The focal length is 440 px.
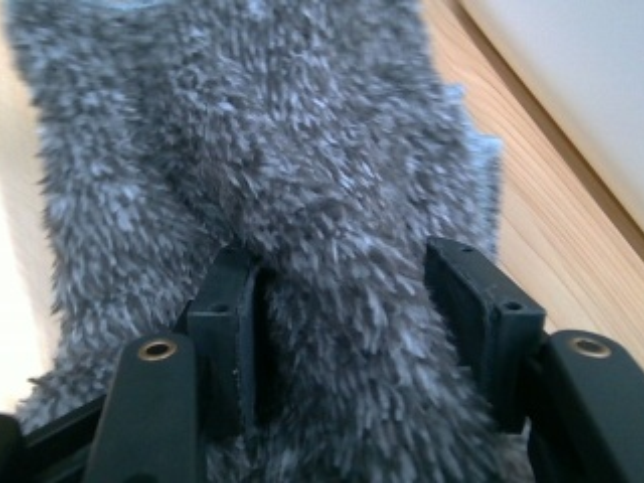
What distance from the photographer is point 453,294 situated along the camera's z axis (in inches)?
3.38

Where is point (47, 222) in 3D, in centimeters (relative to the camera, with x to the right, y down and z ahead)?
(-6.1, -0.4, 9.4)

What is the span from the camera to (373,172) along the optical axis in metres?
0.098

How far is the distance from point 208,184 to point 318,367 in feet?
0.154

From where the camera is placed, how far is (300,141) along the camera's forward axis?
0.322 feet

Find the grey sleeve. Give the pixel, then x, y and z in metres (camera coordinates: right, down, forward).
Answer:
(284, 131), at (-0.009, -0.025, 0.100)

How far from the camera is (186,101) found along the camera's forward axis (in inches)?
4.10

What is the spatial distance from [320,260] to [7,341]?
7.6cm

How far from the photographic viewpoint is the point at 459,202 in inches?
4.31

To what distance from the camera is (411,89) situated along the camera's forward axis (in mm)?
113

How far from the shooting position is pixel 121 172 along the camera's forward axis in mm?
103

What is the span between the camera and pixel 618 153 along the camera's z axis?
0.549 feet

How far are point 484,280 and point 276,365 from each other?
4.2 centimetres

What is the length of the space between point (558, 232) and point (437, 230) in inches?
3.35

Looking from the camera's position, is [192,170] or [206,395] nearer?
[206,395]

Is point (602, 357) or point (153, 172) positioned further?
point (153, 172)

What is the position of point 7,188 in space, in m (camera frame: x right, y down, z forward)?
(-0.085, -0.014, 0.114)

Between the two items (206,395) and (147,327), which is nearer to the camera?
(206,395)
